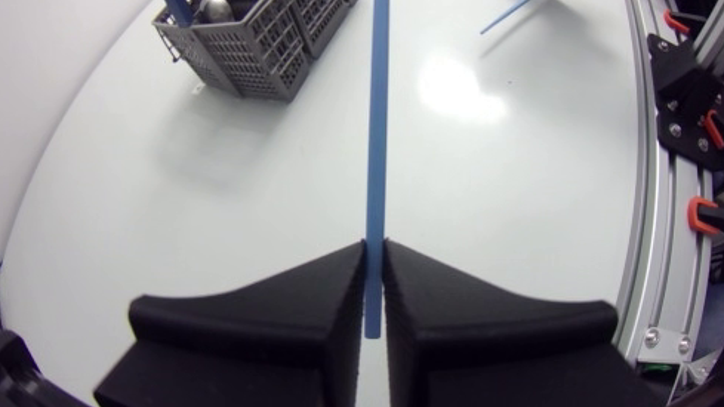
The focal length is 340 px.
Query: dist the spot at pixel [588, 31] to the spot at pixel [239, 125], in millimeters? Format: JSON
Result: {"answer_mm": 431}
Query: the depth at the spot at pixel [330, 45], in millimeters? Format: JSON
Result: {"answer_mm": 357}
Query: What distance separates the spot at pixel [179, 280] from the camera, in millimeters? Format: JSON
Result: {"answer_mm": 292}
